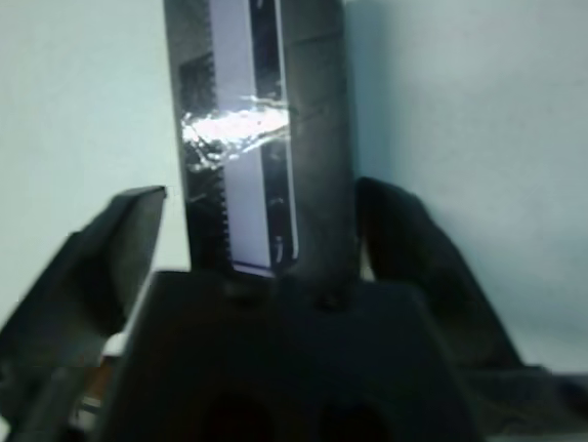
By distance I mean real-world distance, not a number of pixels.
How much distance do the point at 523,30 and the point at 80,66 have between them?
185mm

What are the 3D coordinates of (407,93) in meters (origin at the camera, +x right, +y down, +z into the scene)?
(0.039, -0.044, 0.108)

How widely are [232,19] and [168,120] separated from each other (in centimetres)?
6.1

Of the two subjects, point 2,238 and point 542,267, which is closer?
point 542,267

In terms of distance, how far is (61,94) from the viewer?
0.146 m

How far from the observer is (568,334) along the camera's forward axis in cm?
10.1

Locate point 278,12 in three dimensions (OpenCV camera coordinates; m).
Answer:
(-0.005, -0.059, 0.085)

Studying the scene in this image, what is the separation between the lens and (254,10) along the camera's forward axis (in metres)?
0.086

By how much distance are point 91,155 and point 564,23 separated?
0.194 m

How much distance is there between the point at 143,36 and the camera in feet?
0.437

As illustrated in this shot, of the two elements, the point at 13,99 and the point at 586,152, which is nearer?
the point at 586,152

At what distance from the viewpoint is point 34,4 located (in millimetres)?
147

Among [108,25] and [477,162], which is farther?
[108,25]

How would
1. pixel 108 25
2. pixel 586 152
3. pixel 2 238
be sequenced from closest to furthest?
pixel 586 152, pixel 108 25, pixel 2 238

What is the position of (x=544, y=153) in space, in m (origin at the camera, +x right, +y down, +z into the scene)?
(0.077, -0.021, 0.100)

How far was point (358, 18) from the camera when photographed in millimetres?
110

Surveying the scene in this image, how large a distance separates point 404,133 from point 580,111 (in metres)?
0.050

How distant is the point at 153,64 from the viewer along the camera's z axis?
133mm

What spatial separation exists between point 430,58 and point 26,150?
0.203 meters

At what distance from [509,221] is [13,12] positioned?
10.20 inches

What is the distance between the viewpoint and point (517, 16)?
0.099 metres

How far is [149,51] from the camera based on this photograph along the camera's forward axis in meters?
0.133

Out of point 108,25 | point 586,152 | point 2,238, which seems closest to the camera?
point 586,152
